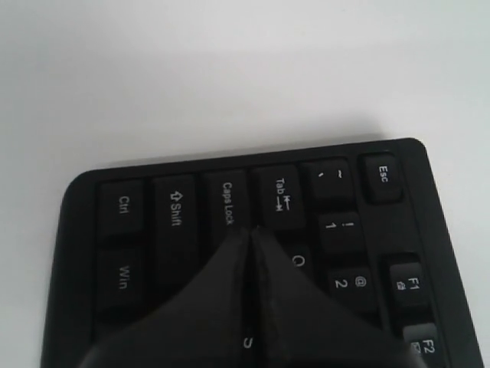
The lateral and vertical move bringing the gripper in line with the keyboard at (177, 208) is 2.5 cm to the left and 1.3 cm up.
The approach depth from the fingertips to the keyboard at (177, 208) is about 2.0 cm.
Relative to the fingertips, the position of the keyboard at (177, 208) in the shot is higher.
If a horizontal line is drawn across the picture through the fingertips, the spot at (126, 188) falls above it.
